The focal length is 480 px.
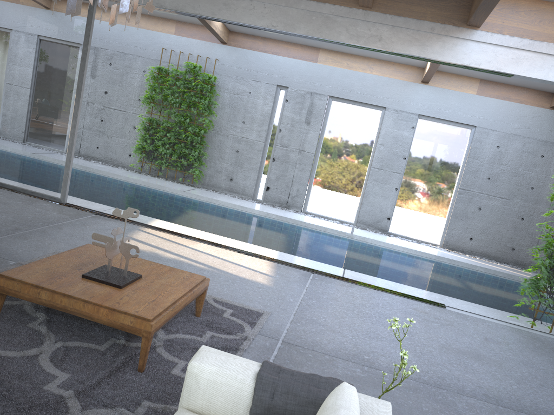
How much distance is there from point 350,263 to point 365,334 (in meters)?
2.77

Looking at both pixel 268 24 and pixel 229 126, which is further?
pixel 229 126

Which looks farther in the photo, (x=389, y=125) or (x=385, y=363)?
(x=389, y=125)

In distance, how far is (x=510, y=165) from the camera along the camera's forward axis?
925 cm

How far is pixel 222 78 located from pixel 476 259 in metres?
6.30

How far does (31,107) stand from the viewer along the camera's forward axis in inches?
255

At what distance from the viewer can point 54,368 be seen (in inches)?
109

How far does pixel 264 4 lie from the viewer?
559cm

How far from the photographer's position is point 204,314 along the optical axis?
13.0 feet

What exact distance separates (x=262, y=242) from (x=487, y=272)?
14.2 ft

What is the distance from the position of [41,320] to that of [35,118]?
13.6 ft

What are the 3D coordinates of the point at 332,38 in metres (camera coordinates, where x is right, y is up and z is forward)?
(0.64, 1.94, 5.49)

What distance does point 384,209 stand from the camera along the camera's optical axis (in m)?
9.80

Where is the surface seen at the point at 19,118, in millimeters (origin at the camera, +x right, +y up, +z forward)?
(-3507, 1213, 6541)

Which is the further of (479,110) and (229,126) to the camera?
(229,126)

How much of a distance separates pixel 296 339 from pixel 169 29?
8.46 m

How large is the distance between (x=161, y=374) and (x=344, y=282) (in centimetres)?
324

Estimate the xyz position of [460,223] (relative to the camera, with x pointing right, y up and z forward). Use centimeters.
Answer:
(366, -33, 955)

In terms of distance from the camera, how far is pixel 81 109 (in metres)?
10.8

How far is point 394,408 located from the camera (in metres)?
3.17

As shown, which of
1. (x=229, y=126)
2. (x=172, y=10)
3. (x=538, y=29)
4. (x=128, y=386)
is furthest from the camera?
(x=229, y=126)

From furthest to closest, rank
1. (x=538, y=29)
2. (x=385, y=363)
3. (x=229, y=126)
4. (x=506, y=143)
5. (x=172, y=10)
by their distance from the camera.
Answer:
(x=229, y=126) → (x=506, y=143) → (x=172, y=10) → (x=538, y=29) → (x=385, y=363)

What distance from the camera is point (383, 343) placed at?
420 centimetres
